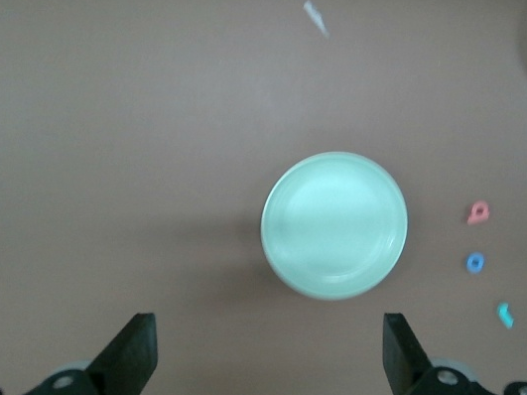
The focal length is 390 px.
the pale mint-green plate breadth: 20 cm.
